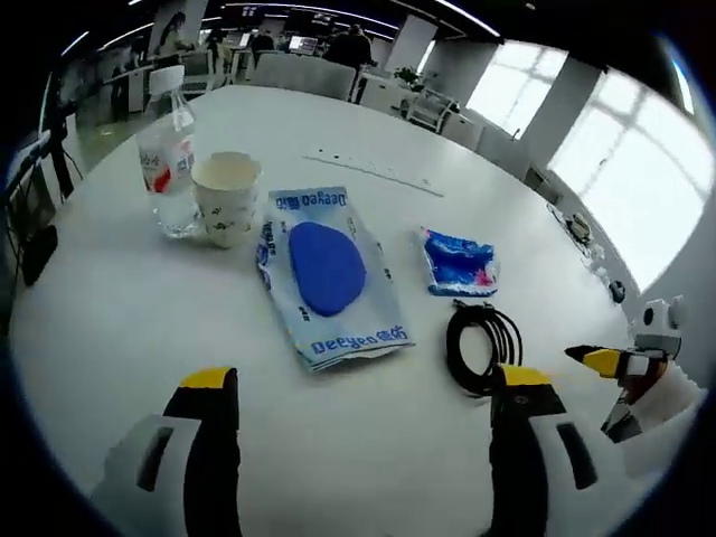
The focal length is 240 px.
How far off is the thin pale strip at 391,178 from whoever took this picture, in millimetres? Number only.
427

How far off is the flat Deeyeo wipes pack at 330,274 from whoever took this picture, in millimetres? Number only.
227

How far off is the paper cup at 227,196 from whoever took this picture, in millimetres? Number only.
162

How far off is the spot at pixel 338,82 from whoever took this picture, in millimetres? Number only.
790

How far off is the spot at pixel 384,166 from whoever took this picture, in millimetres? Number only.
455

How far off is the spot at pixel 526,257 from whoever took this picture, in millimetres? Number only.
451

